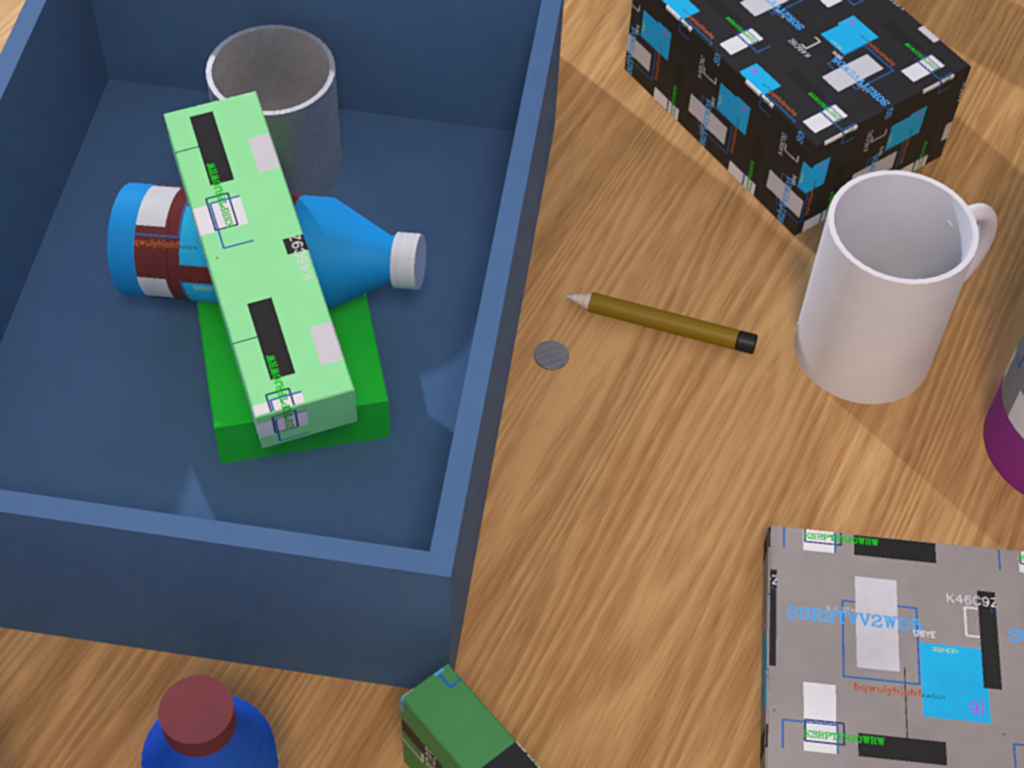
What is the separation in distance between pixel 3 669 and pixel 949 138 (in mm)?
659

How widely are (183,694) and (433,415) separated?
29.5cm

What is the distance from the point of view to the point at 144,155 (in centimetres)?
104.9

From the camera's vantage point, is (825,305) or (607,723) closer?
(607,723)

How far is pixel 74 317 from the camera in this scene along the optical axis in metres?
0.974

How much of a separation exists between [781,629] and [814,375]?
17.4 cm

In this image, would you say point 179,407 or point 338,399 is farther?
point 179,407

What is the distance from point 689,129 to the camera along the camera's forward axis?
1.076 metres

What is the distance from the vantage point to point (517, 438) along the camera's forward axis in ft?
3.077

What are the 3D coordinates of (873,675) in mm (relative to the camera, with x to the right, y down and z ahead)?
(180, 145, 839)

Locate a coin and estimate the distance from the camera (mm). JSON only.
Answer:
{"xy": [551, 355], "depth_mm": 970}

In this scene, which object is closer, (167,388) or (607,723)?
(607,723)

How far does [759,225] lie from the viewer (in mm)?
1035

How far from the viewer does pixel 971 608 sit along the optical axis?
86.3 centimetres

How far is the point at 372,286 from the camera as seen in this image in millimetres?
906

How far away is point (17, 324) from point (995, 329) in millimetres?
569

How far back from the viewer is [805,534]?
0.885m

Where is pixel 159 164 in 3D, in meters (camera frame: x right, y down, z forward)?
(-0.218, -0.136, 1.045)
